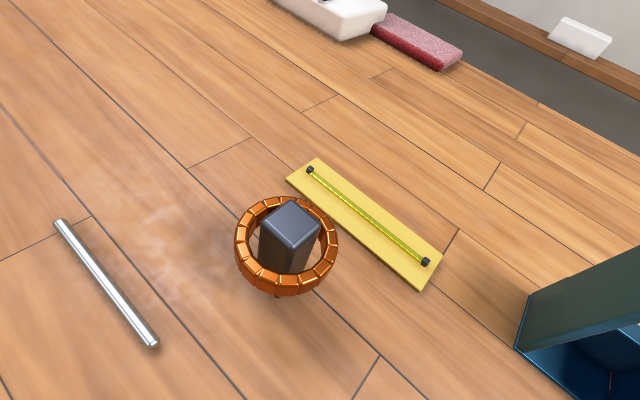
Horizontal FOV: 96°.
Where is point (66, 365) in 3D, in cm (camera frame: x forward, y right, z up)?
(26.8, -23.7, -15.5)

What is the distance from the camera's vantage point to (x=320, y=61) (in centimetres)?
74.0

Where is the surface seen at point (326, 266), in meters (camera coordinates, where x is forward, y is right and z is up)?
(0.273, 0.006, -0.063)

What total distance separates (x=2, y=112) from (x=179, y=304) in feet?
1.362

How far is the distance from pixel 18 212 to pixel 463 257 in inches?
23.62

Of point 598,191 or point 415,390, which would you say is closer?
point 415,390

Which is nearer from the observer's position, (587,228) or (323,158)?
(323,158)

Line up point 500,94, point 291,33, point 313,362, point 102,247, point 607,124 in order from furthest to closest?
1. point 607,124
2. point 500,94
3. point 291,33
4. point 102,247
5. point 313,362

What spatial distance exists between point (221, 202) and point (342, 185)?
0.626 feet

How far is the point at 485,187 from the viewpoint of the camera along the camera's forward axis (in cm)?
56.9

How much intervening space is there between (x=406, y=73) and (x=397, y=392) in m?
0.767

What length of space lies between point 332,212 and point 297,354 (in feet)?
0.647

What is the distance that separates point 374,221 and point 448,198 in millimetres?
182

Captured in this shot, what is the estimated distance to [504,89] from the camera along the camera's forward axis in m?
0.888

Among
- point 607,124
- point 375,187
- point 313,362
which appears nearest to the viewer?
point 313,362

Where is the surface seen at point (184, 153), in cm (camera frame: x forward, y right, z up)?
(45.5, -21.5, 7.4)

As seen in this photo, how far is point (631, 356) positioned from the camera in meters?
0.350

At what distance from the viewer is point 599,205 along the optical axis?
2.023 feet

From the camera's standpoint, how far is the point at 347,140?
565 millimetres

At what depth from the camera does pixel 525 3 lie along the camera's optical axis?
174.0cm

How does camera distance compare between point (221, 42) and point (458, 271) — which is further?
point (221, 42)

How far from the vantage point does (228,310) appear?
32.8 centimetres

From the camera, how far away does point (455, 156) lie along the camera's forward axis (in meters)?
0.612
